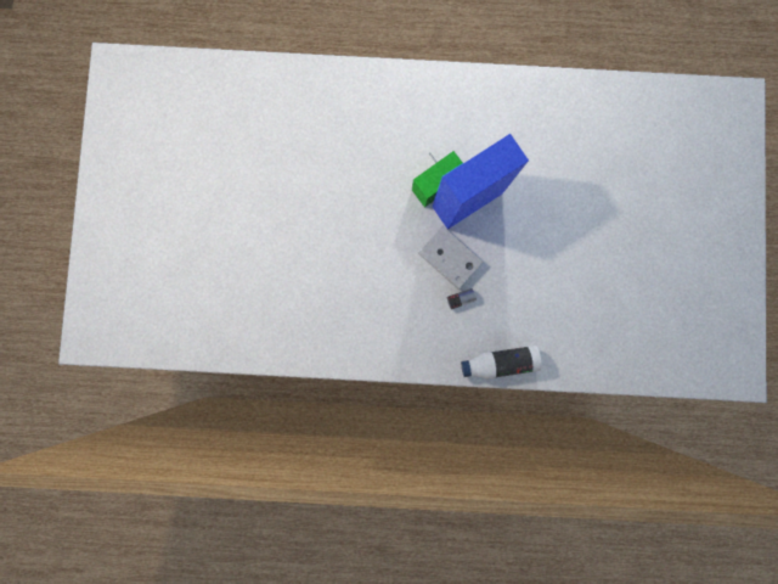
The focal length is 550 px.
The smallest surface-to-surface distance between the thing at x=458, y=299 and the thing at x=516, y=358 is 3.7 in.
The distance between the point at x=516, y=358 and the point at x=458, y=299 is 5.8 in.
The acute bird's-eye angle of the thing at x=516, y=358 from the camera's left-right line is 8 deg.
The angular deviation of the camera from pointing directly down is 5 deg.
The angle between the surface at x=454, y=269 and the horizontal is 1 deg.
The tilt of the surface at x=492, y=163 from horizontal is 0 deg.
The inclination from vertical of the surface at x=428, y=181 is 90 deg.
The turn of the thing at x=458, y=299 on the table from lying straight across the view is 19 deg.
